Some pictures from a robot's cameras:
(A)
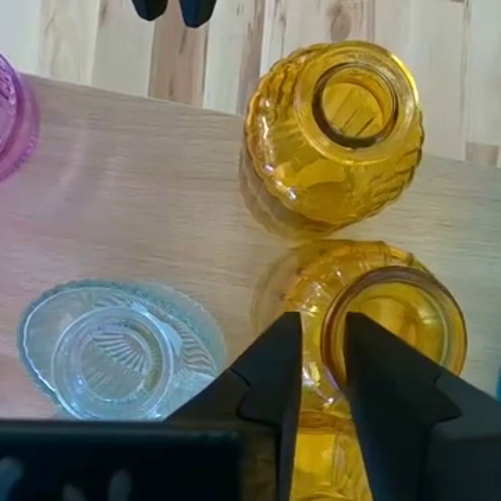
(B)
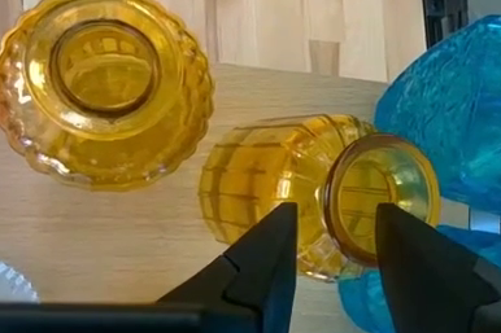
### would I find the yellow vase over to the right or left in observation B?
left

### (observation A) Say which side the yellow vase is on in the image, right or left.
right

